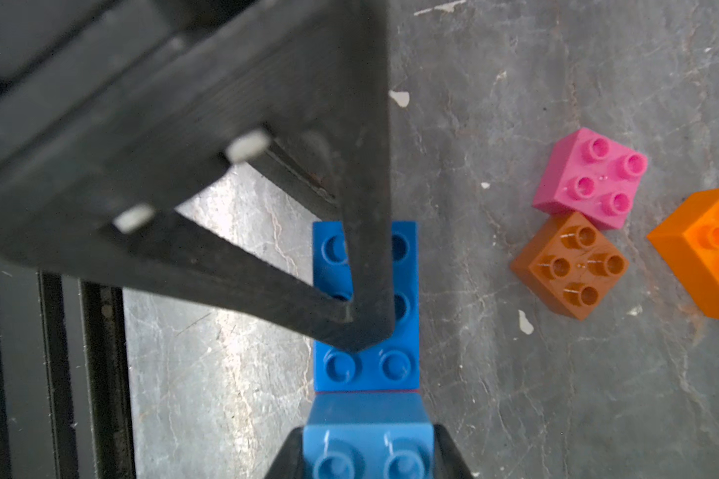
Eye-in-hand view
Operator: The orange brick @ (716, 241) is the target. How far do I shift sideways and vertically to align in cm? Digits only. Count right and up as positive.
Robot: 14.7, 3.0
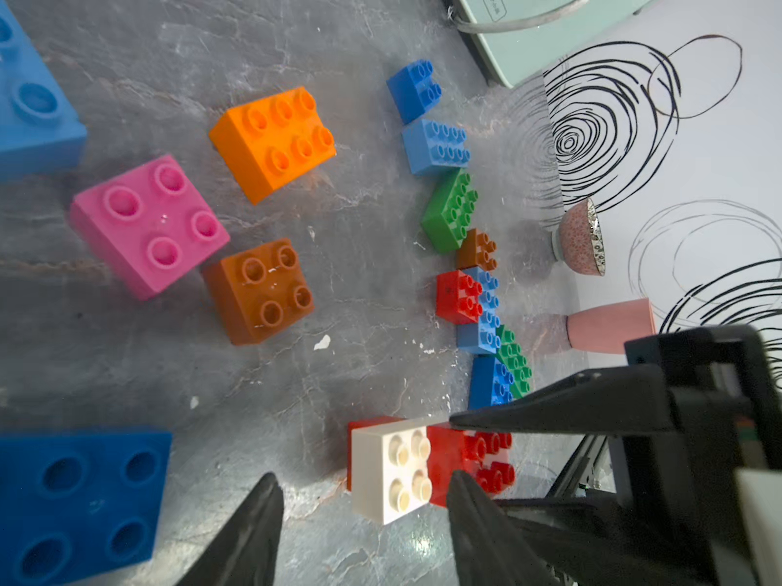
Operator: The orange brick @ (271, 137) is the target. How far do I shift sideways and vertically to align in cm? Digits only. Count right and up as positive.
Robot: -3.9, 8.2
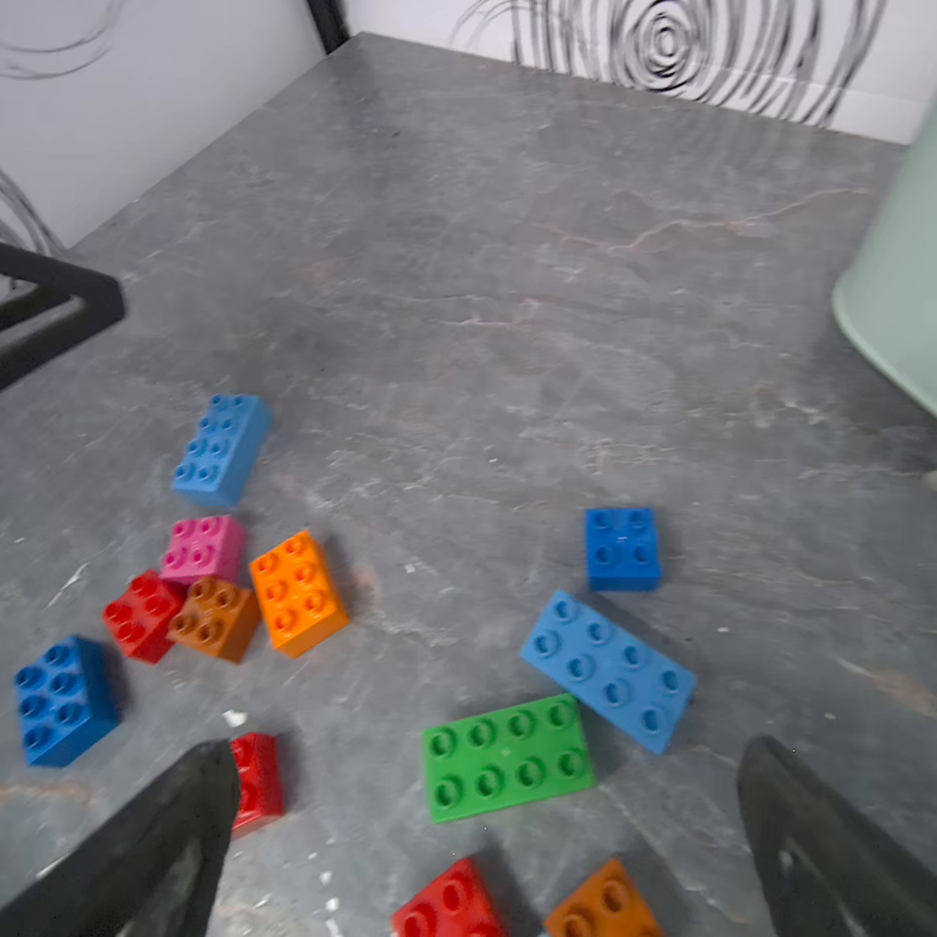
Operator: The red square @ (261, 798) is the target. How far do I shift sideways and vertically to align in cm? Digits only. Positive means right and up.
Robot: -9.4, -12.5
